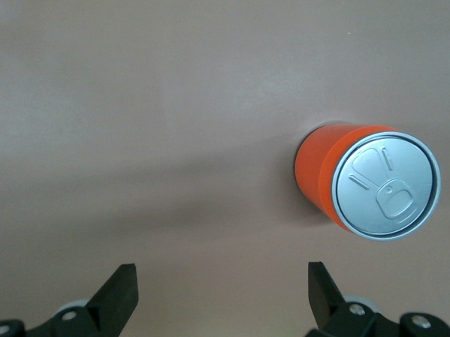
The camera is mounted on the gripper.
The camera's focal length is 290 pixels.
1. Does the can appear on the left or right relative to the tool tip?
My answer: right.
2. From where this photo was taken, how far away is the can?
About 42.8 centimeters.
